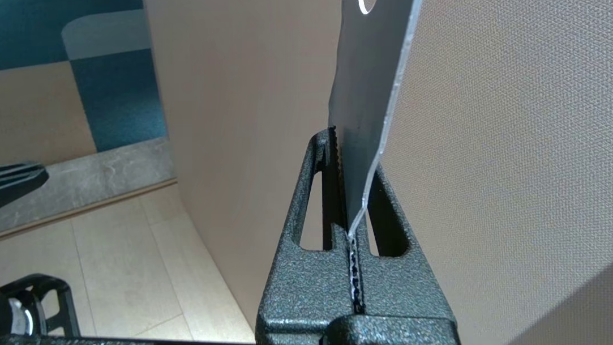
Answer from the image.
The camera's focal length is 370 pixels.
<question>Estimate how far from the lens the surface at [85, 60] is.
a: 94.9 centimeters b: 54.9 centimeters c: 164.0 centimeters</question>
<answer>c: 164.0 centimeters</answer>
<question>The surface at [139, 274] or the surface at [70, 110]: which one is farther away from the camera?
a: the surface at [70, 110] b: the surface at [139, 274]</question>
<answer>a: the surface at [70, 110]</answer>
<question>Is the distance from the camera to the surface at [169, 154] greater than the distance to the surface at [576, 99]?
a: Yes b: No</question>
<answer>a: Yes</answer>
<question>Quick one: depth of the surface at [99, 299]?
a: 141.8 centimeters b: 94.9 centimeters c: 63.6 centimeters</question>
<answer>b: 94.9 centimeters</answer>
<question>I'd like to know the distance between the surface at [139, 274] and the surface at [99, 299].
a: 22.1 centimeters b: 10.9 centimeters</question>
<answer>b: 10.9 centimeters</answer>
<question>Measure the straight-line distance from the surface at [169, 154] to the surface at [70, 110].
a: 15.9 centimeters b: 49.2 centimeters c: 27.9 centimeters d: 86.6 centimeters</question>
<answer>b: 49.2 centimeters</answer>
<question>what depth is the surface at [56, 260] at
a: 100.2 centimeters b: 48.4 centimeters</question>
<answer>a: 100.2 centimeters</answer>
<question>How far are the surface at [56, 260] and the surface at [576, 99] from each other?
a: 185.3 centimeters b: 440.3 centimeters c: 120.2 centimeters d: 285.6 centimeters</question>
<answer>c: 120.2 centimeters</answer>
